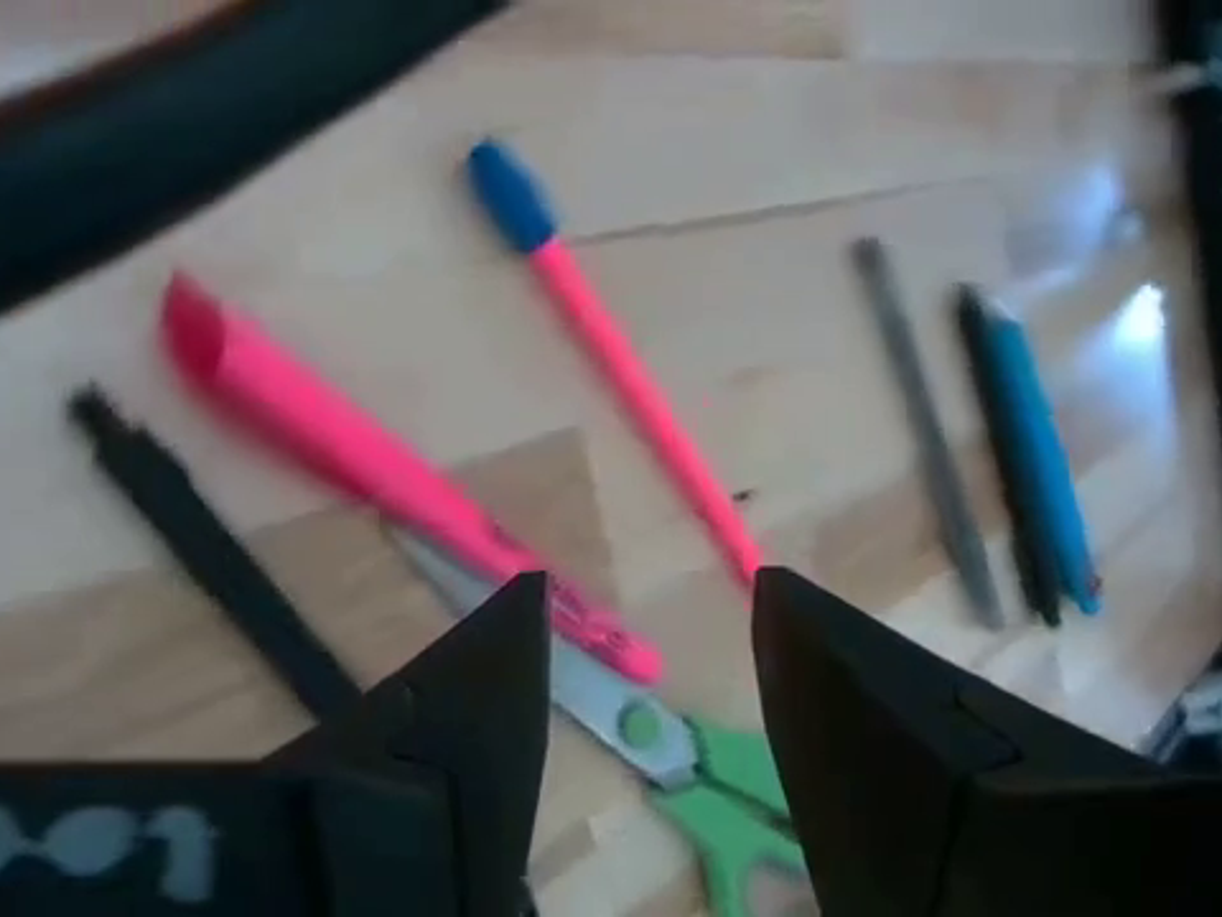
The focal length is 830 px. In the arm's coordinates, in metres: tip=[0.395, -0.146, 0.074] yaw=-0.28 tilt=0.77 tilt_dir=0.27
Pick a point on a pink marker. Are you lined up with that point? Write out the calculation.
Pink marker: at (510, 194)
Going straight down, the gripper lands at: (390, 567)
Error right in the picture: about 0.025 m
Error up in the picture: about 0.081 m
Picture right, in the arm's axes = (cos(yaw), sin(yaw)) = (cos(-0.28), sin(-0.28)) = (0.961, -0.276)
Picture up, in the arm's axes = (-sin(yaw), cos(yaw)) = (0.276, 0.961)
Move = error right * picture right + error up * picture up = 0.025 * (0.961, -0.276) + 0.081 * (0.276, 0.961) = (0.046, 0.071) m
New position = tip + move = (0.395, -0.146) + (0.046, 0.071) = (0.441, -0.075) m
Length of the move = sqrt(0.046^2 + 0.071^2) = 0.085 m
Lined up (within 0.02 m)? 0.085 >= 0.02, so no
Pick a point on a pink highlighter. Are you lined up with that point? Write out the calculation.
Pink highlighter: at (238, 368)
Going straight down, the gripper lands at: (390, 567)
Error right in the picture: about -0.034 m
Error up in the picture: about 0.037 m
Picture right, in the arm's axes = (cos(yaw), sin(yaw)) = (cos(-0.28), sin(-0.28)) = (0.961, -0.276)
Picture up, in the arm's axes = (-sin(yaw), cos(yaw)) = (0.276, 0.961)
Move = error right * picture right + error up * picture up = -0.034 * (0.961, -0.276) + 0.037 * (0.276, 0.961) = (-0.022, 0.045) m
New position = tip + move = (0.395, -0.146) + (-0.022, 0.045) = (0.373, -0.101) m
Length of the move = sqrt((-0.022)^2 + 0.045^2) = 0.050 m
Lined up (within 0.02 m)? 0.050 >= 0.02, so no
